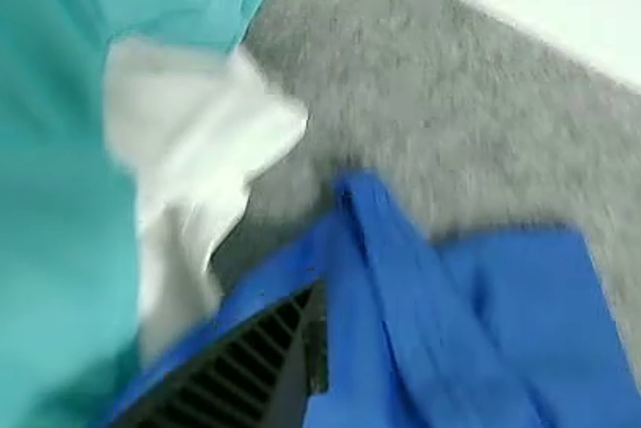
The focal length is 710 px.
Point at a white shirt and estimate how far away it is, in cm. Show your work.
Pixel: (190, 162)
Endpoints: (205, 51), (205, 317)
Size in the image = 317 - 51 = 266 px
Real size ~ 8.7 cm
Distance = focal length * real size / size in the image = 710 * 8.7 / 266 = 23.2 cm
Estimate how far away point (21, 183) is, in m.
0.20
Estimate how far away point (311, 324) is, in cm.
12.1
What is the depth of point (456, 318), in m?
0.23
